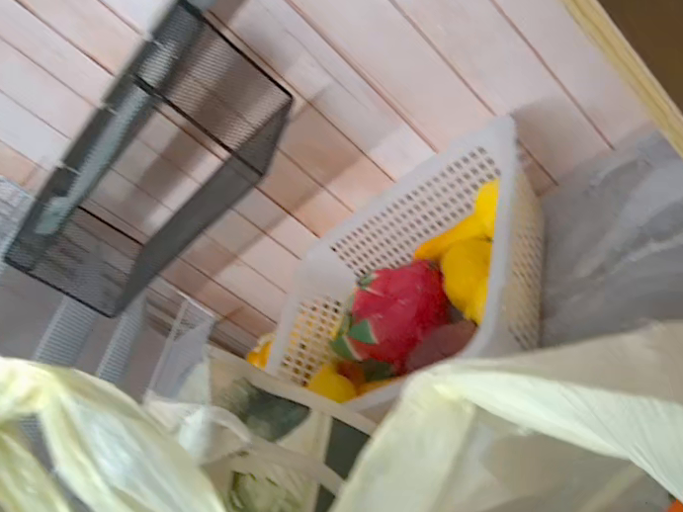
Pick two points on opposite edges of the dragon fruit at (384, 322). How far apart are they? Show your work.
Real size ≈ 12.6 cm
Opposite edges: (352, 361), (433, 265)
Size in pixels = √((433 − 352)² + (361 − 265)²) = 126 px
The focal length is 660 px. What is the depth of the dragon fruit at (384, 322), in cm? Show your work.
Depth = focal length × real size / size in pixels = 660 × 12.6 / 126 = 66.0 cm
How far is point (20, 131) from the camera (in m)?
0.785
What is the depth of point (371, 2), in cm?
61.3
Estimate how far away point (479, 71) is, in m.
0.645
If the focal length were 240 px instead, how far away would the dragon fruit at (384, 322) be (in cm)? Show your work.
Depth = focal length × real size / size in pixels = 240 × 12.6 / 126 = 24.0 cm
